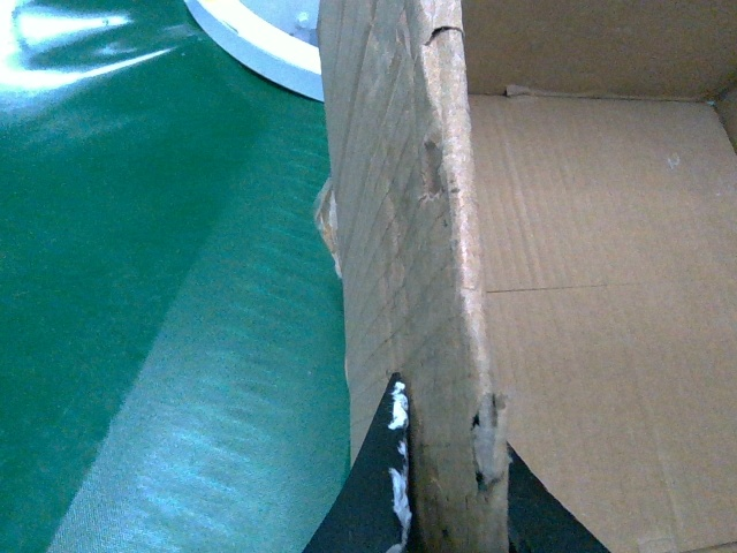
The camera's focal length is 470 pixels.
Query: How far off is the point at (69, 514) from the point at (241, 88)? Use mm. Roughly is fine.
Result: ~346 mm.
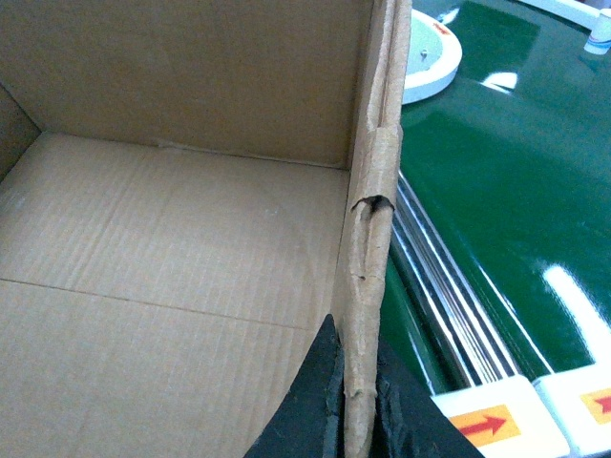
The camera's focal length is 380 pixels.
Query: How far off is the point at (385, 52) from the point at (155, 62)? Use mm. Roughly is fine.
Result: ~193 mm.
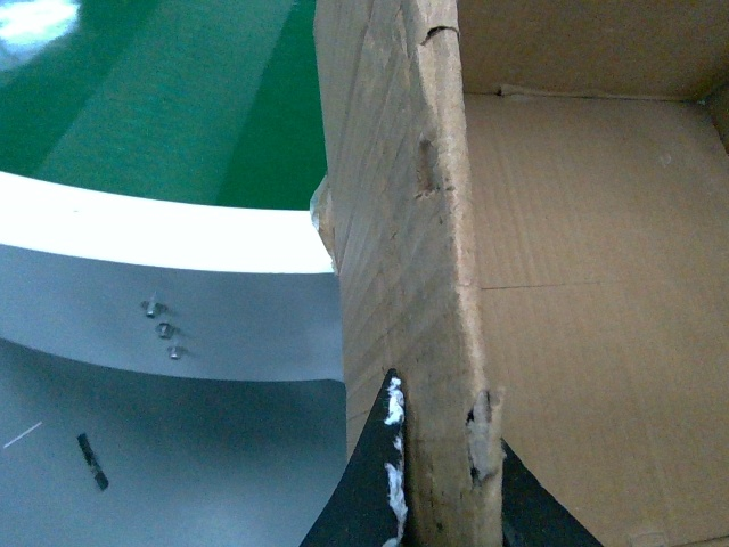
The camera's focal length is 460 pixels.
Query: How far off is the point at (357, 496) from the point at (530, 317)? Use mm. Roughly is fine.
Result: ~231 mm.
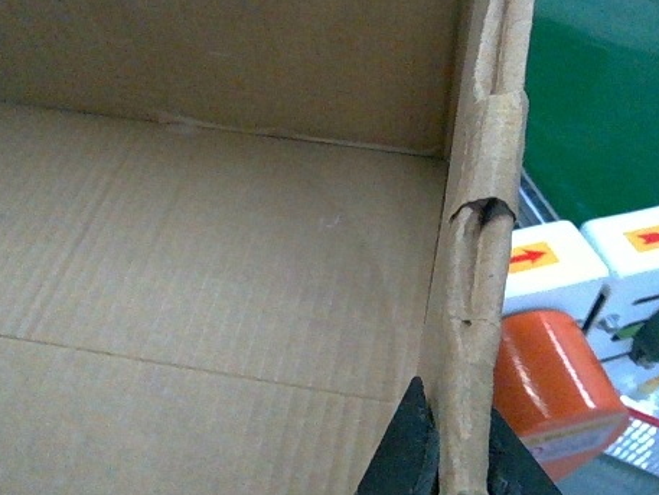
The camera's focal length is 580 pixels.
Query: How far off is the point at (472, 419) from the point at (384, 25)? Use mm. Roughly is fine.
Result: ~220 mm.
